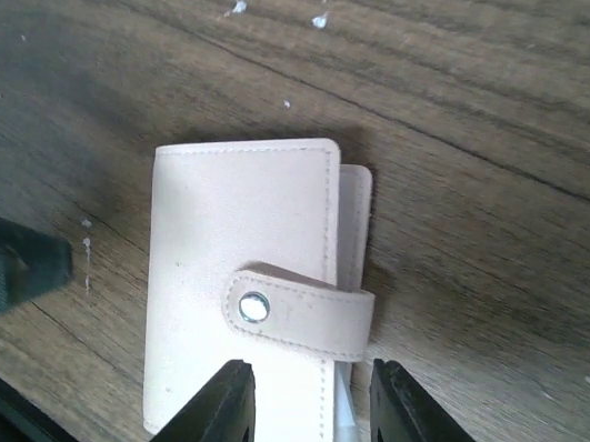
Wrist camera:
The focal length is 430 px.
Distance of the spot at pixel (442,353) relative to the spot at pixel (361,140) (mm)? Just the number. 75
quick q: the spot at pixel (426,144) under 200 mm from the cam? yes
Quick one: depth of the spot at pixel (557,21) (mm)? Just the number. 127
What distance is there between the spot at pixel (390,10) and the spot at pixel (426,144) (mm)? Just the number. 47
